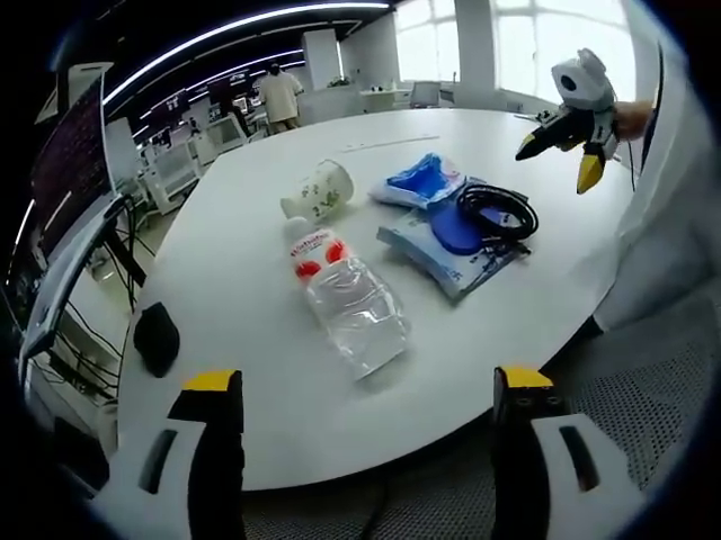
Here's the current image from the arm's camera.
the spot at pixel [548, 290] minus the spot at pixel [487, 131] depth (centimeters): -46.9
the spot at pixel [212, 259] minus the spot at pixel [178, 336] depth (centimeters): 9.5
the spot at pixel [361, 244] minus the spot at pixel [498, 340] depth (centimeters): 10.2
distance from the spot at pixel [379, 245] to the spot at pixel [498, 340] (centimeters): 16.0
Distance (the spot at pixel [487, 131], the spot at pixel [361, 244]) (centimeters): 73.7
